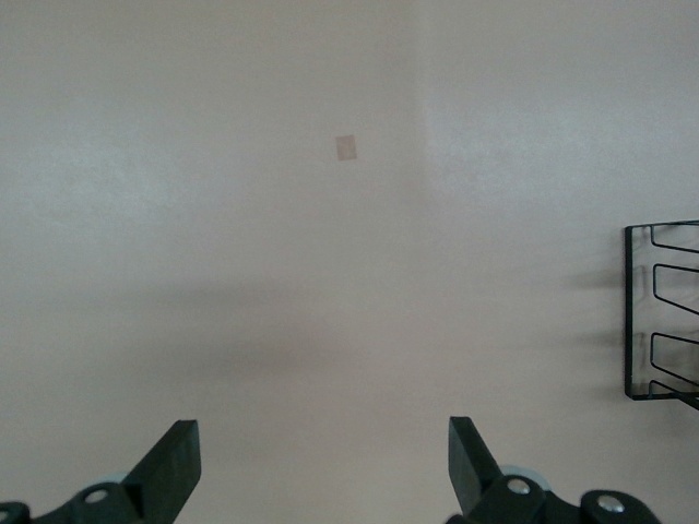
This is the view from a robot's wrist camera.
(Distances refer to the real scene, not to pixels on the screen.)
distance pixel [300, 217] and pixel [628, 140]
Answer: 0.42m
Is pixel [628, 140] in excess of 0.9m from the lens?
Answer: no
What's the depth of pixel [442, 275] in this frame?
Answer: 0.54m
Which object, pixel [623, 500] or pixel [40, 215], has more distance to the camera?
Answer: pixel [40, 215]
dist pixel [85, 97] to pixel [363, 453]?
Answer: 0.59m
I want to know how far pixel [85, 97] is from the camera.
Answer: 0.54m
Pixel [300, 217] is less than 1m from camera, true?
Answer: yes
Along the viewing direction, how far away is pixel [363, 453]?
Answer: 0.58m
